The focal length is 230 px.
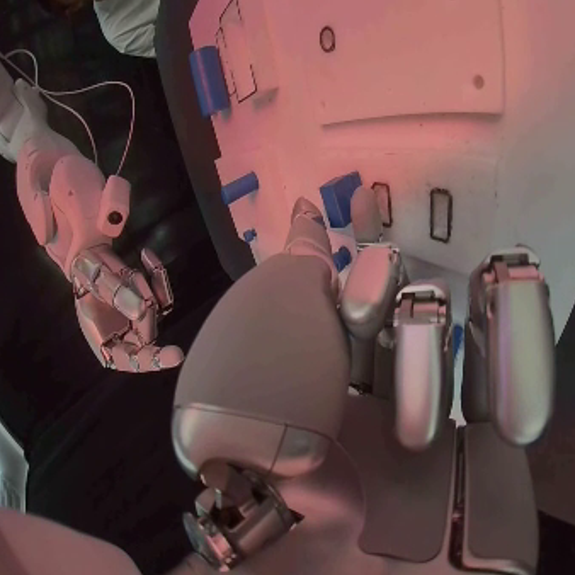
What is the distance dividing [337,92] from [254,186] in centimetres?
13.4

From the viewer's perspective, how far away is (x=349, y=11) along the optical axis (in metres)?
0.080

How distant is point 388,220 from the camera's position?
0.408 ft

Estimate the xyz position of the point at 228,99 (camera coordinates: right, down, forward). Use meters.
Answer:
(-0.069, -0.156, 0.213)

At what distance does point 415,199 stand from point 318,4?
0.108m

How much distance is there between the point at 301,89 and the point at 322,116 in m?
0.029

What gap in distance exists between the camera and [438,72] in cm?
6.5

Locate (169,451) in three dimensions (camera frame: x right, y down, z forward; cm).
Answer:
(-38.5, 41.1, 63.5)

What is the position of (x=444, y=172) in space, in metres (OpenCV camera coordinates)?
(0.072, -0.043, 0.085)

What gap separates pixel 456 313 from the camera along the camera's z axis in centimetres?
12.0

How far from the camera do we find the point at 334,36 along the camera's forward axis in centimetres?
9.4

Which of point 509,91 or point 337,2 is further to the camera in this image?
point 337,2

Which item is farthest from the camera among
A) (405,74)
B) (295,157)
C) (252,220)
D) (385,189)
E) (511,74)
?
(252,220)

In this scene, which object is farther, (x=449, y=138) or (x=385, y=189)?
(x=385, y=189)

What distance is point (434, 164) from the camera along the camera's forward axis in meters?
0.087

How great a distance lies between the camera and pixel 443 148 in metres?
0.084

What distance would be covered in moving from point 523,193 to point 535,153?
1.6 centimetres

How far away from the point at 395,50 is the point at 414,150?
4.1 cm

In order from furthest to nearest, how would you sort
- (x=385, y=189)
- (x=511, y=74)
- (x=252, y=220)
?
1. (x=252, y=220)
2. (x=385, y=189)
3. (x=511, y=74)

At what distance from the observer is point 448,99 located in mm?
67

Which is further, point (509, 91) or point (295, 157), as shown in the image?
point (295, 157)

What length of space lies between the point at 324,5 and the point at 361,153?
0.246 feet

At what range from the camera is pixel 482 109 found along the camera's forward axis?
58mm
